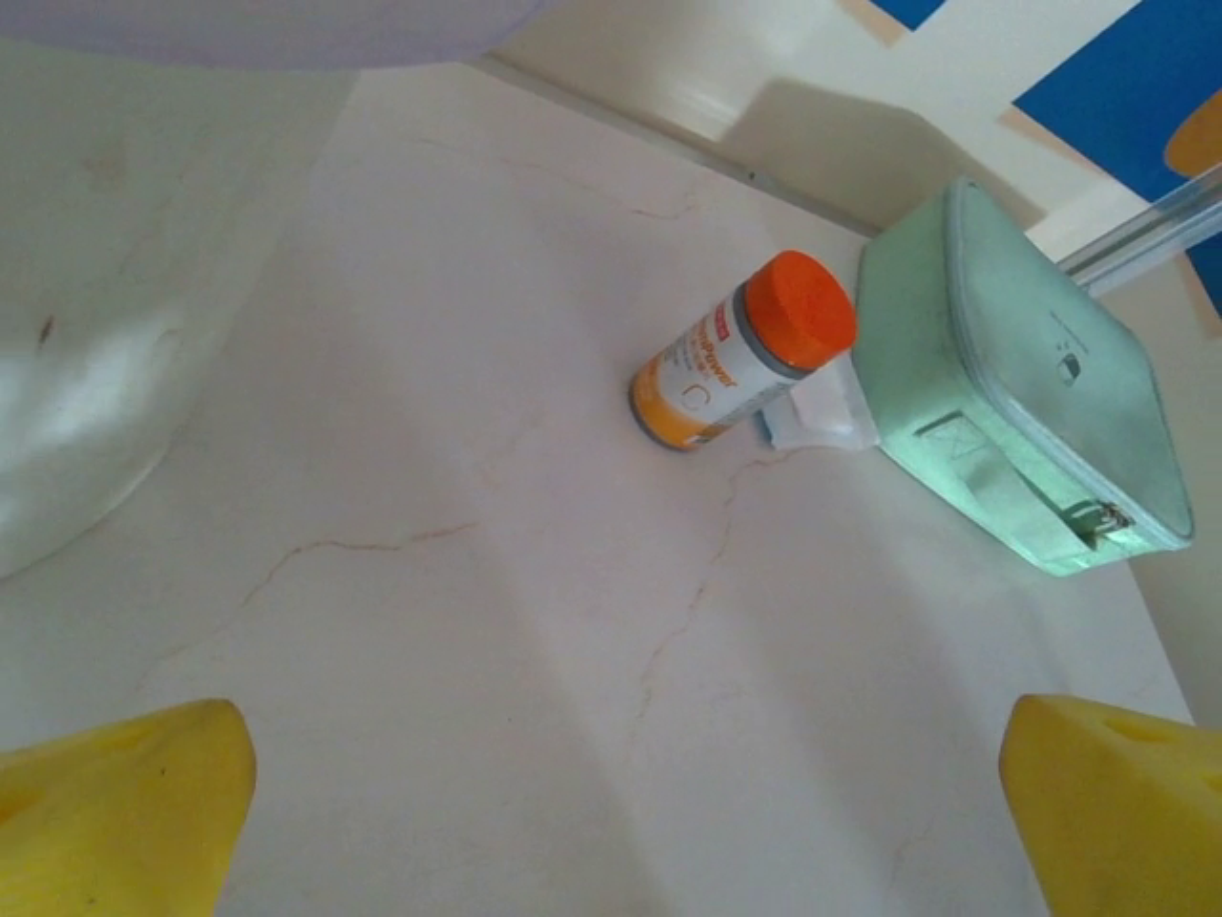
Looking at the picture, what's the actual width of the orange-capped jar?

4.8 centimetres

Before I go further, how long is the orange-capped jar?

11.7 centimetres

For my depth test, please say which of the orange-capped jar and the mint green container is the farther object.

The mint green container

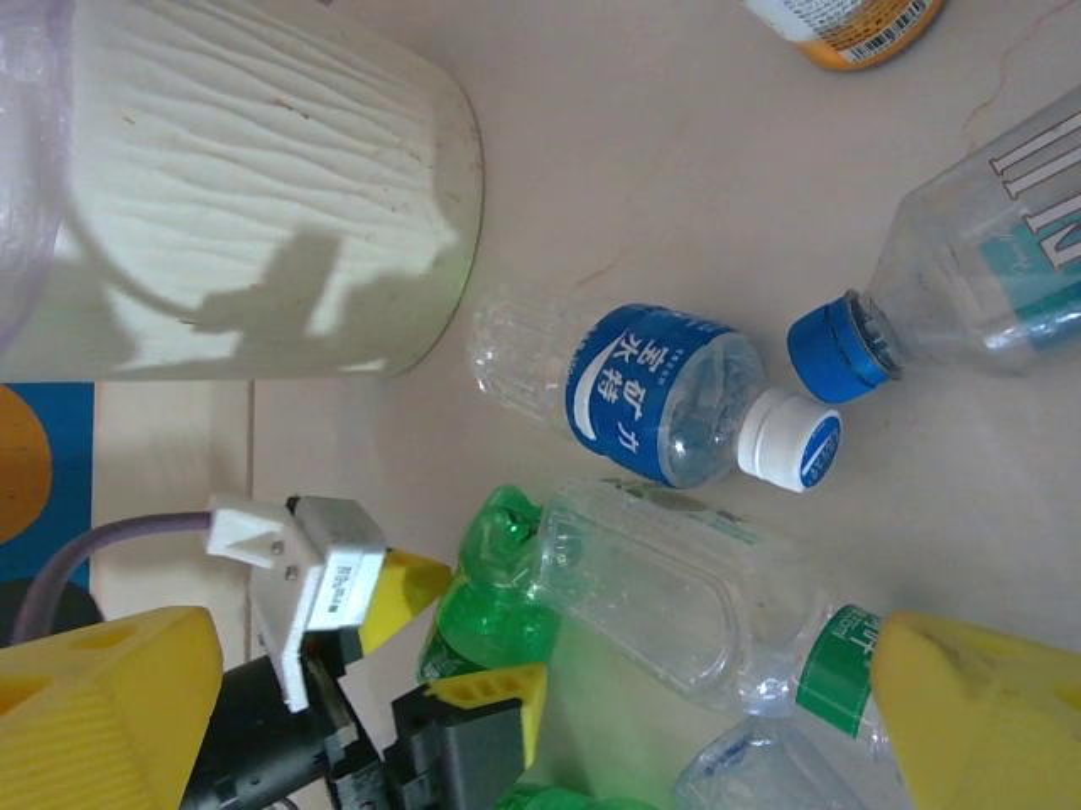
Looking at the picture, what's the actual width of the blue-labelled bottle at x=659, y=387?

5.9 centimetres

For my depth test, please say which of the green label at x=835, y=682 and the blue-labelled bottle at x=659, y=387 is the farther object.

The blue-labelled bottle

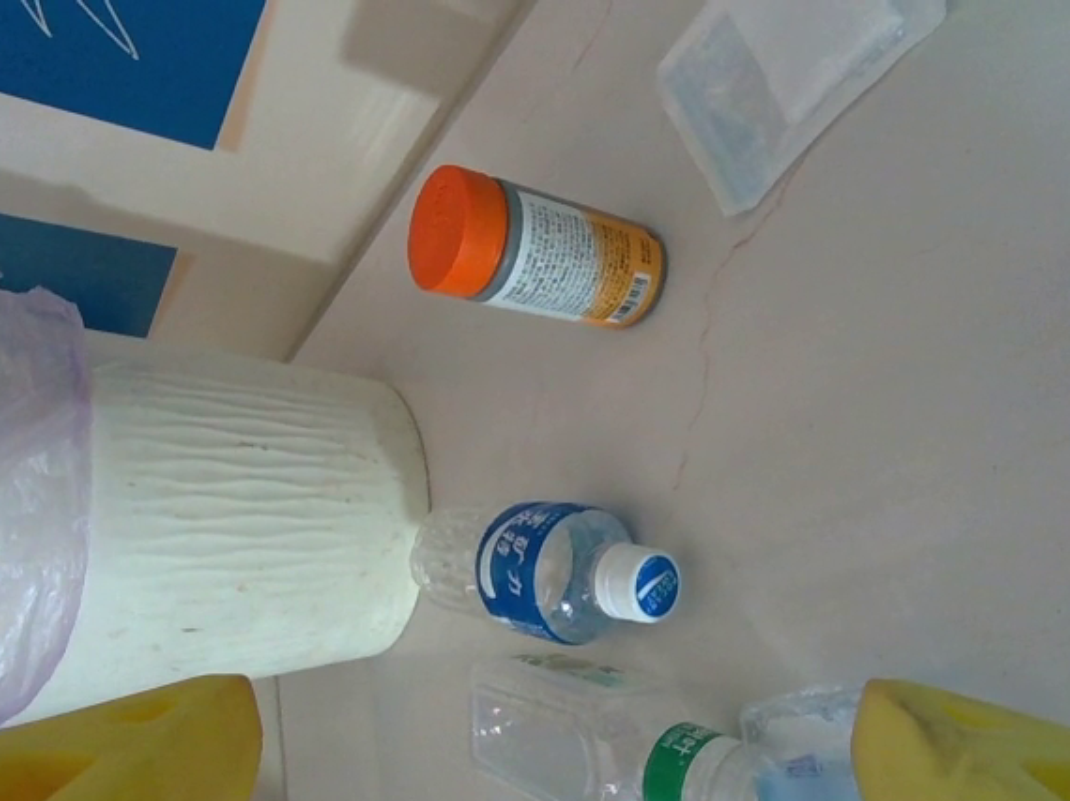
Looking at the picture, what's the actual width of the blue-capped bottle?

5.8 centimetres

